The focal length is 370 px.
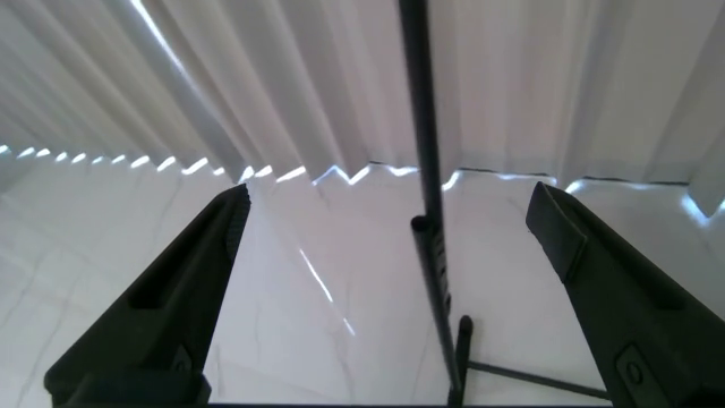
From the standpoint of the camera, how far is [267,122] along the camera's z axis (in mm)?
1422

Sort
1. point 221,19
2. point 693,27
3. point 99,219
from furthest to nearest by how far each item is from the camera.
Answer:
point 99,219 → point 221,19 → point 693,27

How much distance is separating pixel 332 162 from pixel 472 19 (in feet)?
2.65

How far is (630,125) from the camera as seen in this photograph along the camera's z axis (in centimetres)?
104.8

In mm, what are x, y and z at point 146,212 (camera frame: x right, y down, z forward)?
(-1002, 29, 1712)

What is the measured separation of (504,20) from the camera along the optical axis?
0.91 m

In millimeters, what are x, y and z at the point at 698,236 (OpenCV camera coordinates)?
(988, 87, 1055)

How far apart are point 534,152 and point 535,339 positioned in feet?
2.01

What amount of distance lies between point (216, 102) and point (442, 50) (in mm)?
852

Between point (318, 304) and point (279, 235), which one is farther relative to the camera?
point (279, 235)

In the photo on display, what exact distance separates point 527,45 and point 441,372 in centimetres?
90.2

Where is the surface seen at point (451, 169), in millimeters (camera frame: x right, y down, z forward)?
(342, -138, 1370)

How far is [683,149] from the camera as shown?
1.06 meters

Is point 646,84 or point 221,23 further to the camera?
point 221,23

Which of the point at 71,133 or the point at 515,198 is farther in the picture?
the point at 71,133

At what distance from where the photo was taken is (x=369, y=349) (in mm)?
1083

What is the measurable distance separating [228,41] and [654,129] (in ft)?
4.28

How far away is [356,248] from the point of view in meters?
1.31

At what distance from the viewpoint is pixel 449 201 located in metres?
1.33

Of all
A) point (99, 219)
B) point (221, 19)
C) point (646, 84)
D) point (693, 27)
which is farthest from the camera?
point (99, 219)

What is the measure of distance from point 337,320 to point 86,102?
1557 mm

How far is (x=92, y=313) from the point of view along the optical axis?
140.2 cm

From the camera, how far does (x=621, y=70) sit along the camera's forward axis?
929 mm
